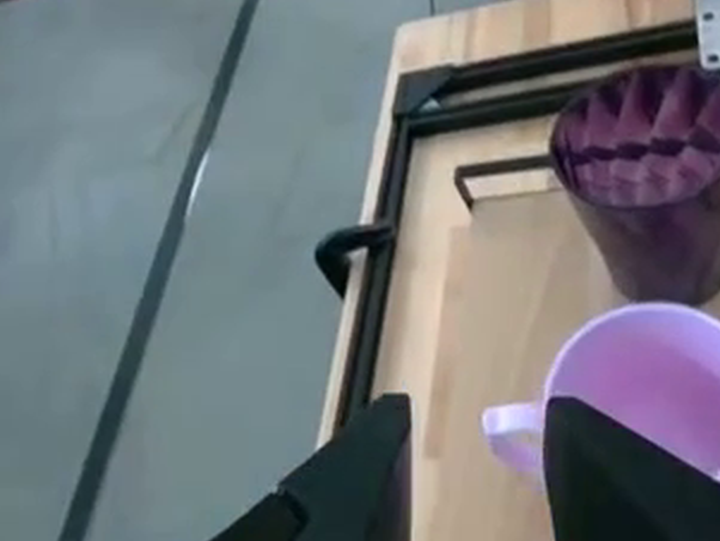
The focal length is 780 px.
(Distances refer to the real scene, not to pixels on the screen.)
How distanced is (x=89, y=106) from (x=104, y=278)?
83.8cm

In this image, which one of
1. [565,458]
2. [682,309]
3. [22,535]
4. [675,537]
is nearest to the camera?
[675,537]

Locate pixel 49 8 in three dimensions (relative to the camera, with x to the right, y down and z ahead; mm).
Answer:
(-1289, -1089, 3330)

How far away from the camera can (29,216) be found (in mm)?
2545

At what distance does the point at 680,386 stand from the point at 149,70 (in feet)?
8.642

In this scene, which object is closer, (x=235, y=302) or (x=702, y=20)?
(x=702, y=20)

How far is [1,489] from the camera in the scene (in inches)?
75.33

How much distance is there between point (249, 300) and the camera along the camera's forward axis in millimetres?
1931

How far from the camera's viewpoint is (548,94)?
2.383ft

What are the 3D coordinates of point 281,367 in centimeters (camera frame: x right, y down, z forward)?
(-17.6, 22.0, 176.6)

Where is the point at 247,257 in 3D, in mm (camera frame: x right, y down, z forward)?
(-285, -32, 2018)

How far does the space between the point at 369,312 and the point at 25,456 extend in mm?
1570

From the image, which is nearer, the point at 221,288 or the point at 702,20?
the point at 702,20

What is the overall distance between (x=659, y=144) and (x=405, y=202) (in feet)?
1.049

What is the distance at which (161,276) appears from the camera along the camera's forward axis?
211.9 cm

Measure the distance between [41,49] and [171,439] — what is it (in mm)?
2029

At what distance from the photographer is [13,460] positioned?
1959 mm

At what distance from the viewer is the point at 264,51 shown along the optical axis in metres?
2.499

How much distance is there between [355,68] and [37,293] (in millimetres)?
1129

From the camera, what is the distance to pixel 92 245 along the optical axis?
7.639 feet

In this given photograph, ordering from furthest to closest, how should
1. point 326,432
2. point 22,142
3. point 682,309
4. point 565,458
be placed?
point 22,142 > point 326,432 > point 682,309 > point 565,458

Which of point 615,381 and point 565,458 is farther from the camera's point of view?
point 615,381

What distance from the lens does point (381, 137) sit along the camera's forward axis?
79.4 cm
